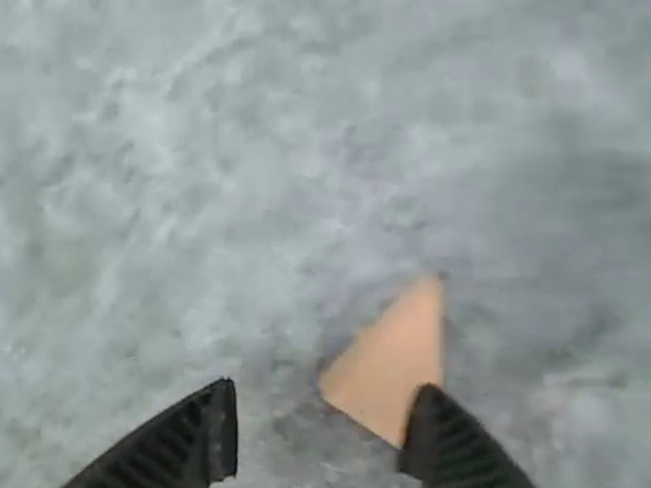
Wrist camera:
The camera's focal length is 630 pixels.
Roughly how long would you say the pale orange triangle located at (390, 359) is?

0.035 meters

